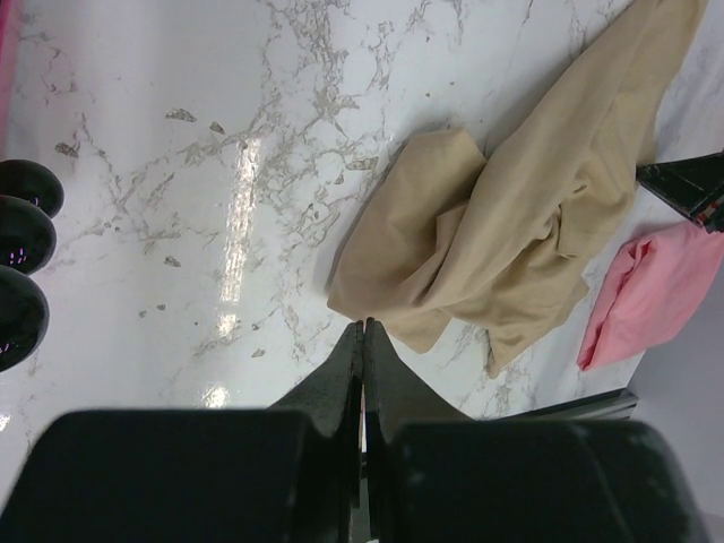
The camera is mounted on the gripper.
For the point at (353,141) versus the point at (580,343), the deeper object is the point at (580,343).
In camera coordinates, the point at (362,160) has a depth of 32.4 cm.
Along the camera's viewing axis, the point at (257,387) is 36.6 cm out.
From where the picture was taken, the point at (493,337) is about 48.6 cm away.
The point at (139,88) has a depth from the camera of 23.8 cm.
Taking depth into account, the point at (235,379) and the point at (139,88) are 21.7 cm apart.
In the real scene, the point at (362,160) and the point at (353,141) are separated by 1.6 cm, point to point.
